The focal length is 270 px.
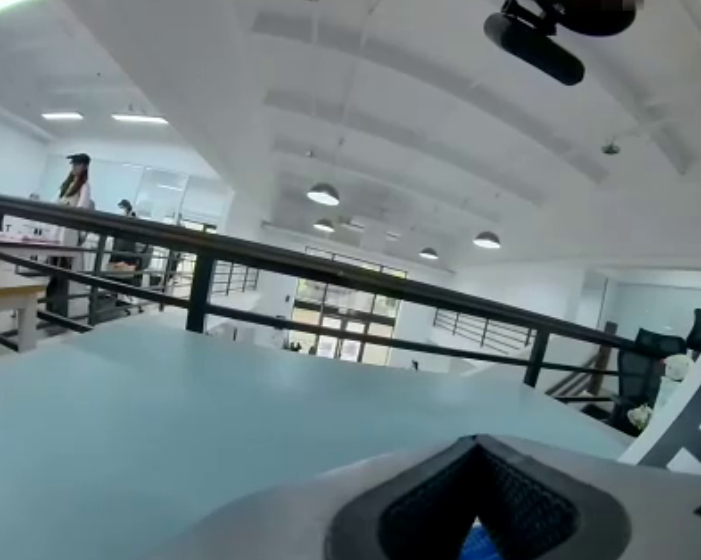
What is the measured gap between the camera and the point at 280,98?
4.31m

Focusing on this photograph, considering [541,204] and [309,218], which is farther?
[309,218]

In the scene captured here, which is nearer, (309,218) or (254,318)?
(254,318)

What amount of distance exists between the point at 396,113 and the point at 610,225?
4.08 metres

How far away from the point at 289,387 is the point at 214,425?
0.608 ft

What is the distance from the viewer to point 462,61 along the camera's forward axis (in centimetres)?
262.5

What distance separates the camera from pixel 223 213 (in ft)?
16.76

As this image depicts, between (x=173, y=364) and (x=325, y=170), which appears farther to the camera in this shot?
(x=325, y=170)

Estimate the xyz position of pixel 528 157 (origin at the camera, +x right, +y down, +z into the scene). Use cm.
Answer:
(293.7, -221.2, 373.9)

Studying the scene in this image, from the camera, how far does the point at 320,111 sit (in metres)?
4.43

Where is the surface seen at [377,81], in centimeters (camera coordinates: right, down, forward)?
(25.0, -287.0, 342.1)

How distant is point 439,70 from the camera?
292.8cm

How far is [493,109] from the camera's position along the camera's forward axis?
3068mm

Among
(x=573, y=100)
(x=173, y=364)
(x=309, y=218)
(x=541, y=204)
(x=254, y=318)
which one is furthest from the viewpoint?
(x=309, y=218)

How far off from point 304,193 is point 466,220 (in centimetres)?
424.7

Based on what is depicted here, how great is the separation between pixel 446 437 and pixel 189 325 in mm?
862

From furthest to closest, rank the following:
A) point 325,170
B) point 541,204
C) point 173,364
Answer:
point 325,170, point 541,204, point 173,364

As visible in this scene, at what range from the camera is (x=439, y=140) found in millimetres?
4300

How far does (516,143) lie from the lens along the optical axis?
3566mm

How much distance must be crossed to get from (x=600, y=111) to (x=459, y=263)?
5.37 m

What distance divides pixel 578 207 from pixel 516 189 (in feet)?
4.33

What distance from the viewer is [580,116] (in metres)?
2.46

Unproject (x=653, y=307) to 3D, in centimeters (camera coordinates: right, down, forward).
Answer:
(558.8, 39.5, 296.6)
